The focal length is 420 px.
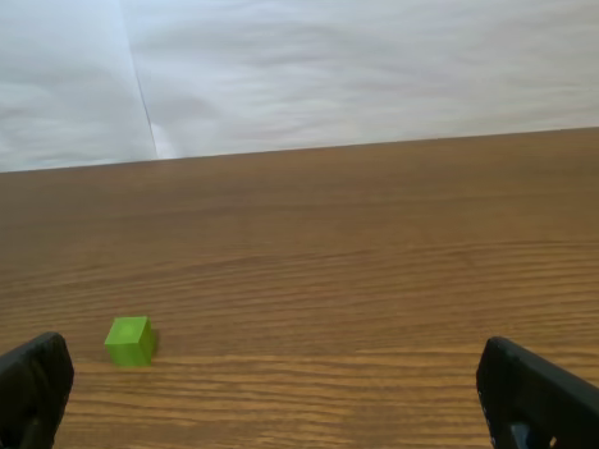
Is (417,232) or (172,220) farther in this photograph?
(172,220)

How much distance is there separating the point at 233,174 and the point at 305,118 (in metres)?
0.14

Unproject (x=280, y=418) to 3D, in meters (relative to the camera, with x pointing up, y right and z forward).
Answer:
(-0.126, -0.012, 0.267)

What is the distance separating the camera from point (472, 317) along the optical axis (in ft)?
1.08

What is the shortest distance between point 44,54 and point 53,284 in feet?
1.16

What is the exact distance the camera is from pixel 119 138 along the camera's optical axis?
62.8cm

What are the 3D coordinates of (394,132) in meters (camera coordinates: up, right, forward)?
(0.136, 0.140, 0.627)

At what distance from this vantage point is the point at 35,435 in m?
0.08

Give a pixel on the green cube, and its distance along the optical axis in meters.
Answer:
(131, 340), 0.296 meters

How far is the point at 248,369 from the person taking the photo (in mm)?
301

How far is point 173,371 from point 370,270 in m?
0.19

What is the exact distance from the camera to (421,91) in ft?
1.95

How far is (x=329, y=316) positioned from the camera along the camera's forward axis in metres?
0.34

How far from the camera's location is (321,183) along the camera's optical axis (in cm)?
53.9

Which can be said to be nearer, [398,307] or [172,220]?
[398,307]

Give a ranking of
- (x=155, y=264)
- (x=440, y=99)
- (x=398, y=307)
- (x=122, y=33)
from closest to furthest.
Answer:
(x=398, y=307) < (x=155, y=264) < (x=122, y=33) < (x=440, y=99)

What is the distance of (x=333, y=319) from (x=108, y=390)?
0.18 meters

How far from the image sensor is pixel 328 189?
52.4cm
